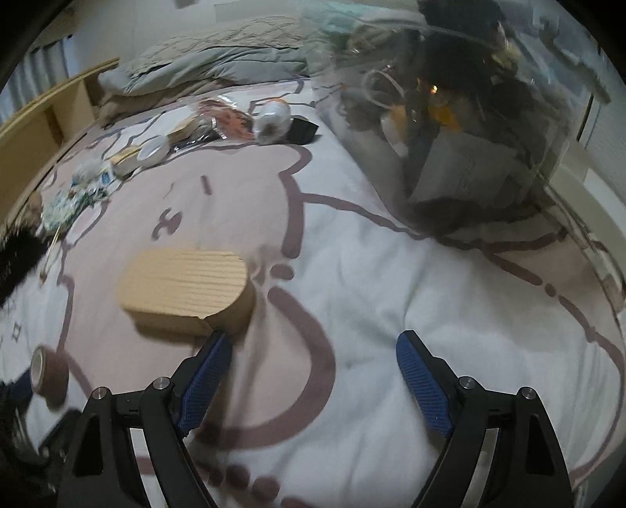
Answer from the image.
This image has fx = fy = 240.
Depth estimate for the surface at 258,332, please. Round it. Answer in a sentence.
The depth is 12 cm.

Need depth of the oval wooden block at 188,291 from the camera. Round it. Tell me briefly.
11 cm or so.

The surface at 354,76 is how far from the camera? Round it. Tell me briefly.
16 cm from the camera.

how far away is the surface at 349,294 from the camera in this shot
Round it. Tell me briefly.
Somewhere near 13 cm.

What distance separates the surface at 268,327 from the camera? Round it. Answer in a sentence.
The surface at 268,327 sits about 12 cm away.

